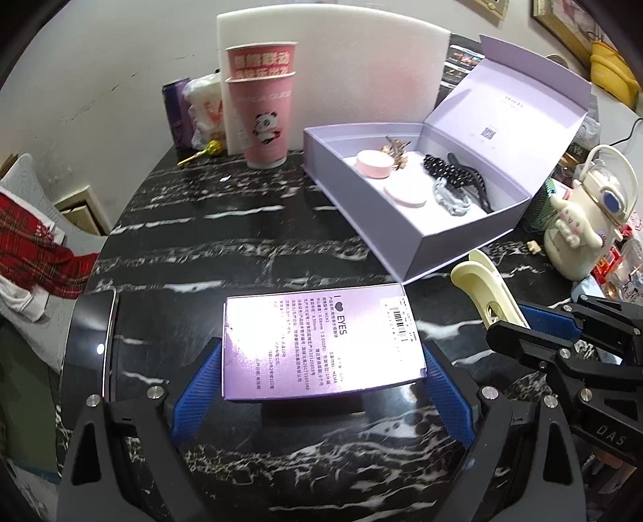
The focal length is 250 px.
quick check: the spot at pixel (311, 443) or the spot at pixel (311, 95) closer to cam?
the spot at pixel (311, 443)
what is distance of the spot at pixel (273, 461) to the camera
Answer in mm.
118 mm
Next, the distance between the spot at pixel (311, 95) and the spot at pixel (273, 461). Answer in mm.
410 mm
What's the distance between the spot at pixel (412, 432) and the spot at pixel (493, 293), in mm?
102 mm
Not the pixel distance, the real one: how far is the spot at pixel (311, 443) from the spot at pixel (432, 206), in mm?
279 mm
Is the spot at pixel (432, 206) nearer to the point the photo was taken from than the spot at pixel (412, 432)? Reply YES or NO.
NO
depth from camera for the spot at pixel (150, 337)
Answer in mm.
162 mm
